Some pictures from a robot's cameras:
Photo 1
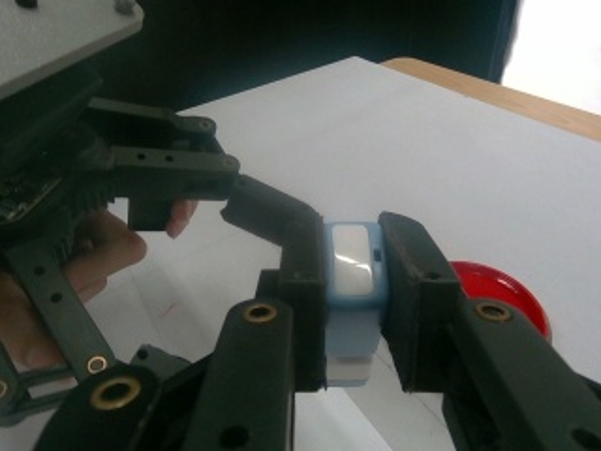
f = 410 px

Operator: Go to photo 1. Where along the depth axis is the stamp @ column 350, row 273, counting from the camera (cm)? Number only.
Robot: 9.0
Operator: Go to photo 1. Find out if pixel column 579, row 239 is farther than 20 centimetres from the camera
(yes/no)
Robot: yes
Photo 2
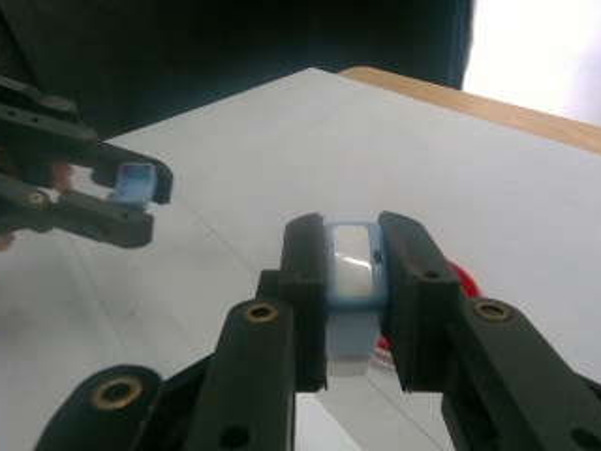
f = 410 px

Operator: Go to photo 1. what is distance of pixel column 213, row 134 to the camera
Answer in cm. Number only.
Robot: 17.0
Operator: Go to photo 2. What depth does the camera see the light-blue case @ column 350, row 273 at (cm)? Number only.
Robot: 8.8
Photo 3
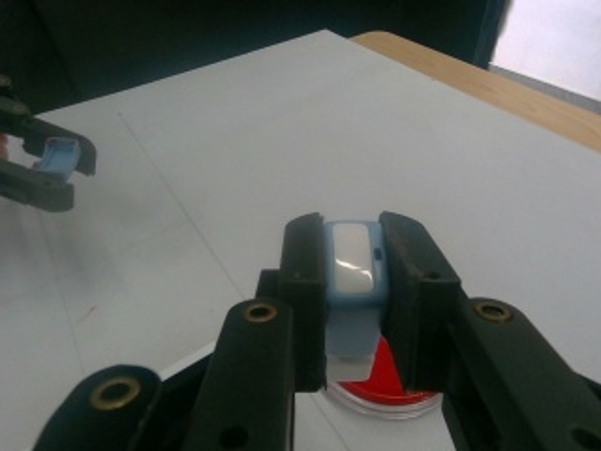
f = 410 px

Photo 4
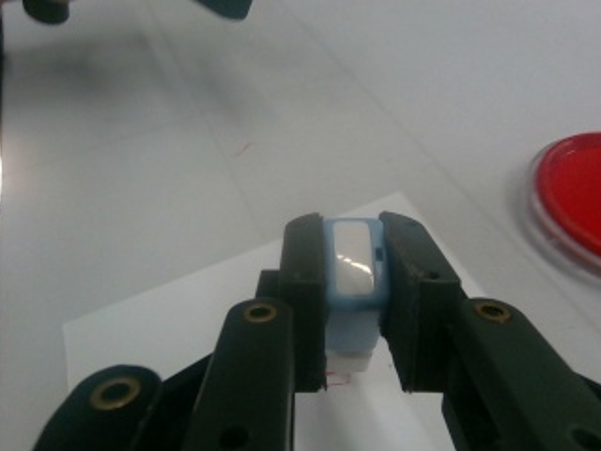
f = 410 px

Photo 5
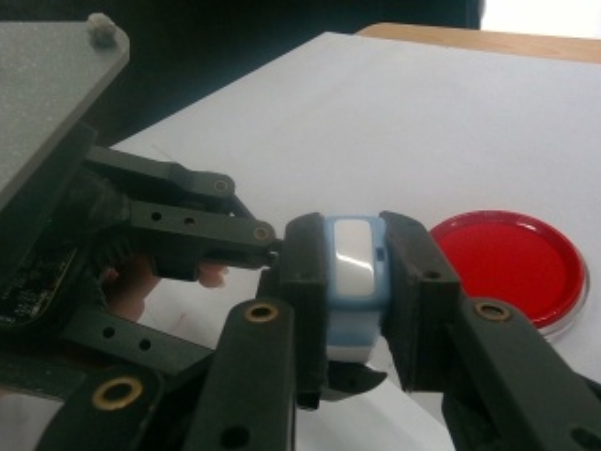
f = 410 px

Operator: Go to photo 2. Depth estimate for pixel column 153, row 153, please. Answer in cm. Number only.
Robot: 44.1
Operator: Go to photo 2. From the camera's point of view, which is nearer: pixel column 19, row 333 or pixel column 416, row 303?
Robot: pixel column 416, row 303
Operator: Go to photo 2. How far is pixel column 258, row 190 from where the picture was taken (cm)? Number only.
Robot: 36.1
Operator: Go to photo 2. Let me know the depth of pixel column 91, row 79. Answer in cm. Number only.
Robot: 106.4
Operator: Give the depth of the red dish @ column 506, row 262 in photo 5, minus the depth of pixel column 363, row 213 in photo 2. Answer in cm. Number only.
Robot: -12.3
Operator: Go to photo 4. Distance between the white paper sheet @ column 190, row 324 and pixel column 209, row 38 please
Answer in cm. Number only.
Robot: 21.4
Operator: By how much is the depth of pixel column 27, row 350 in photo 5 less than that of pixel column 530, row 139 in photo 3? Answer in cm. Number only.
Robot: 23.5
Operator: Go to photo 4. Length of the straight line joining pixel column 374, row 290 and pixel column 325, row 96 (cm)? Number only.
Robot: 17.4
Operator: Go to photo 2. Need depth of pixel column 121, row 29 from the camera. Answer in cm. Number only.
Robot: 104.8
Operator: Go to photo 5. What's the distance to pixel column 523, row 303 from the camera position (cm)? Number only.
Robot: 17.8
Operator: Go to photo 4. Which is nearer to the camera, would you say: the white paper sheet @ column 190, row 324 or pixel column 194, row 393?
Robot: pixel column 194, row 393
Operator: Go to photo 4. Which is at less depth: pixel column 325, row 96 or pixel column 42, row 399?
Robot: pixel column 42, row 399
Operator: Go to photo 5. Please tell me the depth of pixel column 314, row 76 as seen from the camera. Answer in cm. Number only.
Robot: 46.0
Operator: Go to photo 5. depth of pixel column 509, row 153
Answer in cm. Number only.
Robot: 27.5
